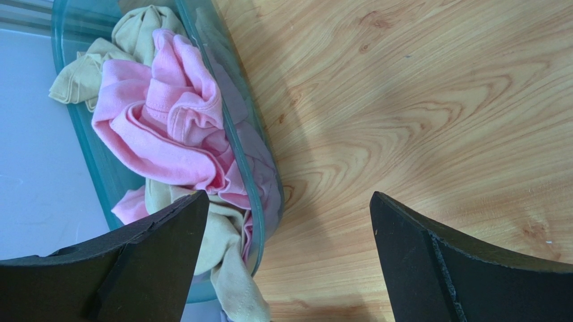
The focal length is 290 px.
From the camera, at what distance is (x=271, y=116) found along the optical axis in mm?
284

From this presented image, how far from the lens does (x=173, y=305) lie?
0.107 m

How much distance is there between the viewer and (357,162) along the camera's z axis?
241 mm

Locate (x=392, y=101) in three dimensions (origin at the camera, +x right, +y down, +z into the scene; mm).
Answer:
(77, -47, 218)

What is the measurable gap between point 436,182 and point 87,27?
43.9 centimetres

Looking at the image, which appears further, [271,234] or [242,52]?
[242,52]

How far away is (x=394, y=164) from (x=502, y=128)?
0.072 meters

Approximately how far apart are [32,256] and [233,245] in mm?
165

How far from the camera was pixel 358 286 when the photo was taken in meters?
0.260

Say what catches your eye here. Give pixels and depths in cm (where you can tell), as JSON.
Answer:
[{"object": "beige t-shirt", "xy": [138, 30], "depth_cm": 32.8}, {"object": "translucent blue-green tub", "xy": [228, 101]}, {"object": "crumpled pink t-shirt", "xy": [154, 128], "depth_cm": 19.7}]

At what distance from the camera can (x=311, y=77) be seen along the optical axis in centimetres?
25.3

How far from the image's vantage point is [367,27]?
0.219 meters

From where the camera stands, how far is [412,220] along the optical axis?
103mm

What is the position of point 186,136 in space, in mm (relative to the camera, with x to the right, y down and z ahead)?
(-72, -19, 200)

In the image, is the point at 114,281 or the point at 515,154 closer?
the point at 114,281

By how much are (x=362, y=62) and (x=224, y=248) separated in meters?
0.191

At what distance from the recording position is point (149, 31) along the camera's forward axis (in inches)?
12.32

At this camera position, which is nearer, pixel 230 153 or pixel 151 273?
pixel 151 273
